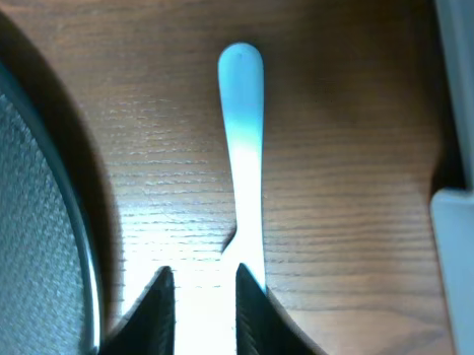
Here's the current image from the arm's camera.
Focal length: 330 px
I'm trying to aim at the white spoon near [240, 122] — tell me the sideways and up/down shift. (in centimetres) right 1.8cm, then up 2.4cm
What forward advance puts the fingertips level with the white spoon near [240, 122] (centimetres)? 9.1cm
